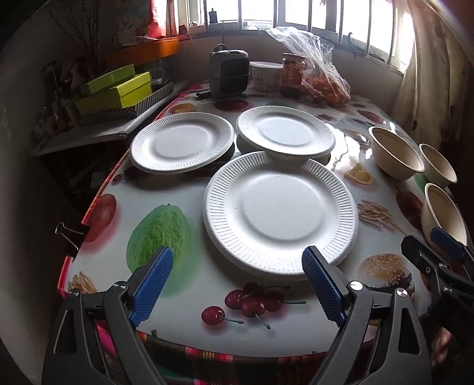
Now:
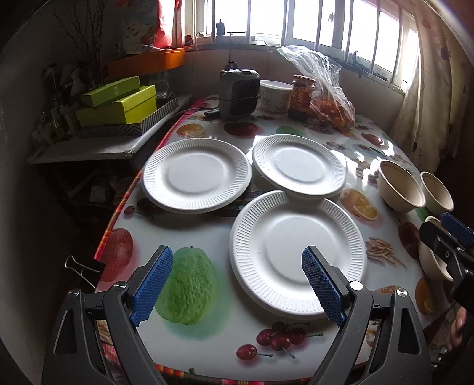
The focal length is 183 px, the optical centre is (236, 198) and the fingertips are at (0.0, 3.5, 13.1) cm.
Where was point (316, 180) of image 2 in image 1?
[303, 144]
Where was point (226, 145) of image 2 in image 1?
[212, 116]
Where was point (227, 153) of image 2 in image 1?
[212, 124]
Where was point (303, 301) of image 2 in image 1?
[280, 259]
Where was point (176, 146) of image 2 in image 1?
[164, 120]
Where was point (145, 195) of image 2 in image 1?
[132, 163]
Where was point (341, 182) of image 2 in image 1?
[329, 146]
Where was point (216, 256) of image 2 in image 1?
[190, 212]
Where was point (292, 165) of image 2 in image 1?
[278, 131]
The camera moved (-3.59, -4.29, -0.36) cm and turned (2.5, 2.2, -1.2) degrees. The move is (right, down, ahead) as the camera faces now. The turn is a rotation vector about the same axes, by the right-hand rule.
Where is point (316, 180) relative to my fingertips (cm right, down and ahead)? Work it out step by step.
In image 1: (303, 144)
Lens distortion: too large to triangulate
Depth ≈ 28.4 cm
Right of the camera ≈ 13.5 cm
Down from the camera ≈ -3.1 cm
From the fingertips = (right, down, depth) − fingertips = (13.5, -3.1, 28.4) − (0.0, 3.5, 13.1) = (13.5, -6.6, 15.3) cm
Would the fingertips close on that exact spot? no
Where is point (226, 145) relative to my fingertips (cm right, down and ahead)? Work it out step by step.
In image 1: (212, 116)
Lens distortion: too large to triangulate
Depth ≈ 32.8 cm
Right of the camera ≈ -1.8 cm
Down from the camera ≈ -10.0 cm
From the fingertips = (right, down, depth) − fingertips = (-1.8, -10.0, 32.8) − (0.0, 3.5, 13.1) = (-1.8, -13.5, 19.7) cm
Would the fingertips close on that exact spot? no
